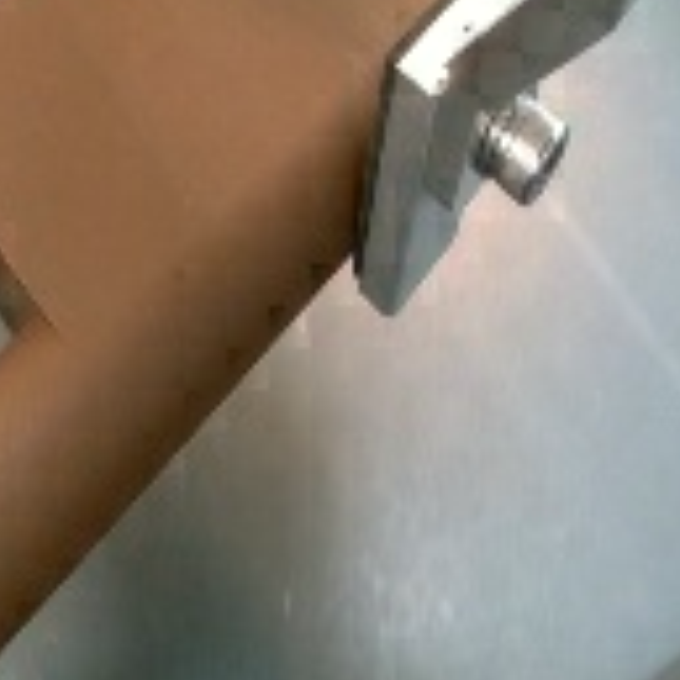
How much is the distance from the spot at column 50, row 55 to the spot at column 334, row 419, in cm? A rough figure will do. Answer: about 10 centimetres
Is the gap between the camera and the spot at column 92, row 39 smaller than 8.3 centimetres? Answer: no
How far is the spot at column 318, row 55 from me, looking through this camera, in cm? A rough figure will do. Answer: about 13 centimetres
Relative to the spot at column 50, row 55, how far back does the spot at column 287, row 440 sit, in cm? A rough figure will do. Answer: about 6 centimetres
